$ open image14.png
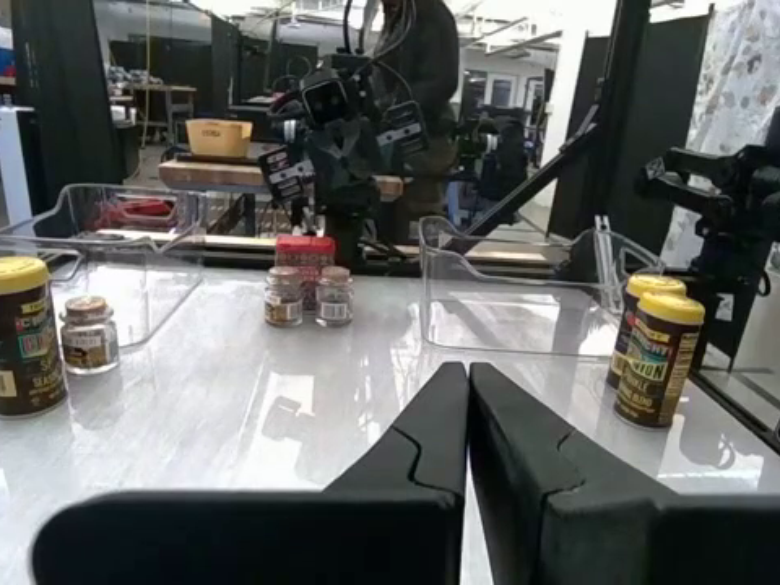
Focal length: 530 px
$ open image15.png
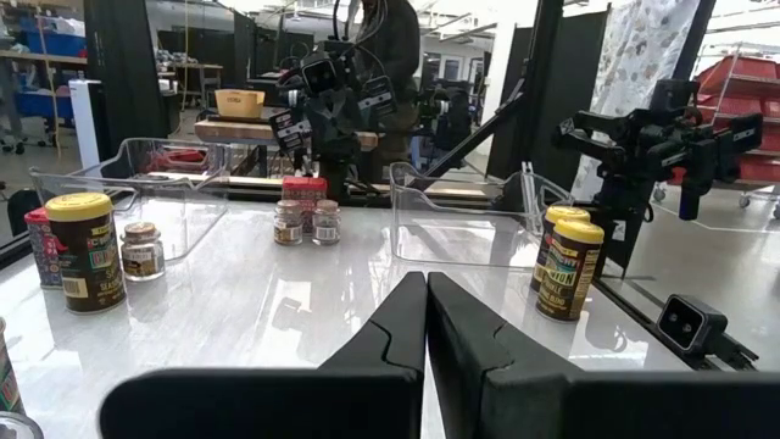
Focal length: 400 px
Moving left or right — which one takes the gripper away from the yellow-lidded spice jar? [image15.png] Right
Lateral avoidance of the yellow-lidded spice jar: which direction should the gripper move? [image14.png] Right
